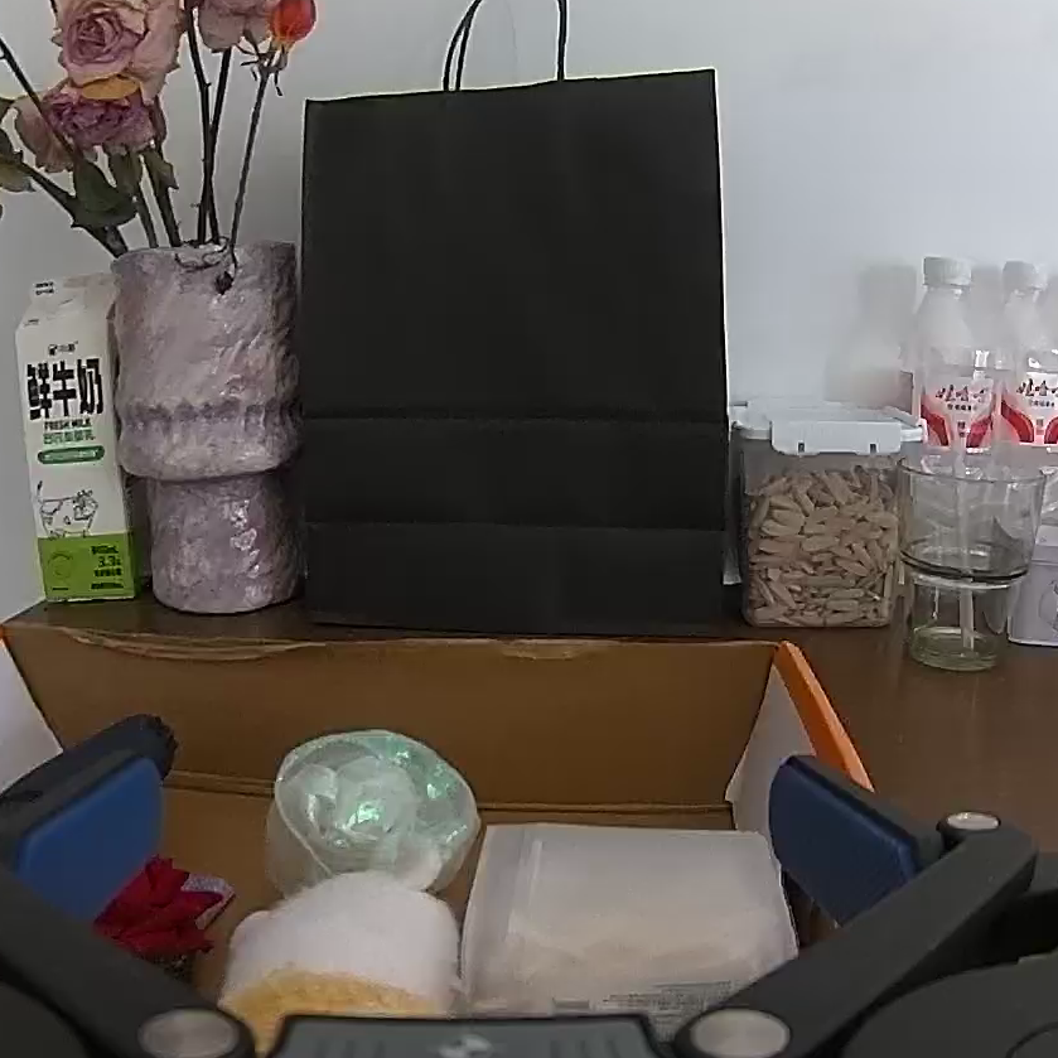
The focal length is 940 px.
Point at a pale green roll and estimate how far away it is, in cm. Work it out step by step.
Pixel: (373, 796)
Edge pixels: (267, 815), (478, 808)
Size in the image = √((478 - 267)² + (815 - 808)²) = 211 px
Real size ≈ 6.4 cm
Depth = focal length × real size / size in the image = 940 × 6.4 / 211 = 28.5 cm
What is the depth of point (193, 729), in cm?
37.2
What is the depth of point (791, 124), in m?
0.564
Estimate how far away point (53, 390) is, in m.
0.610
